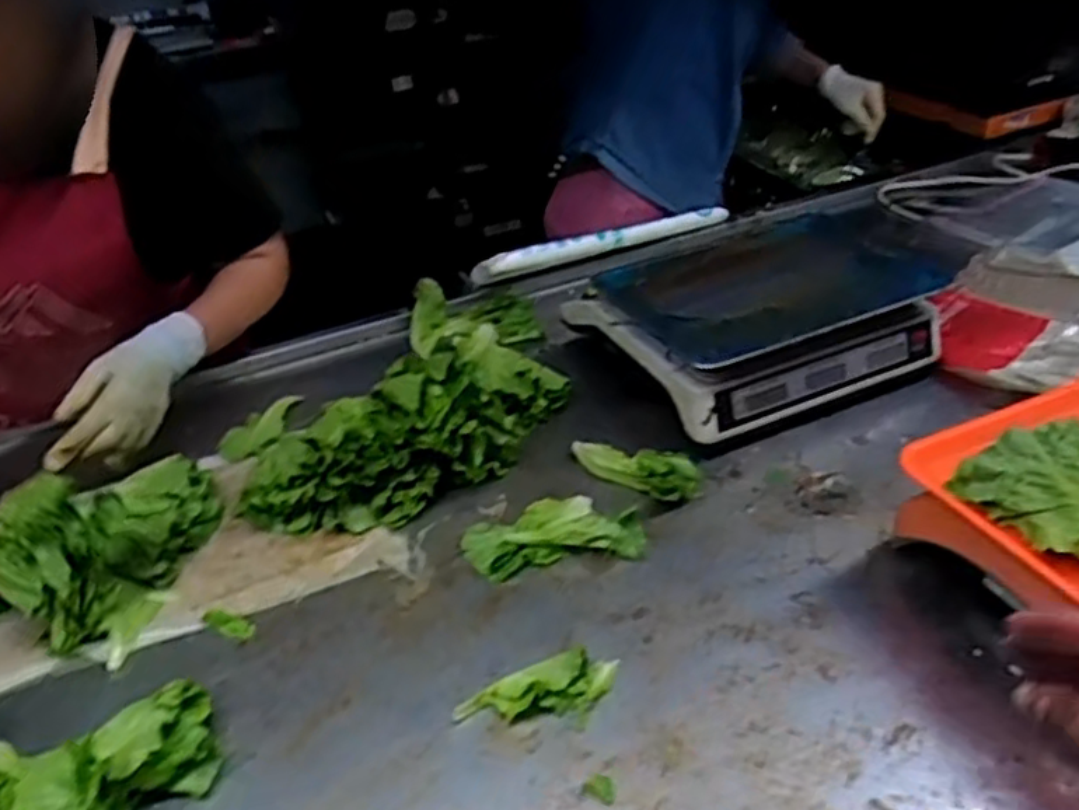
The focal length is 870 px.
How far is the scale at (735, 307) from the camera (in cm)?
102.5
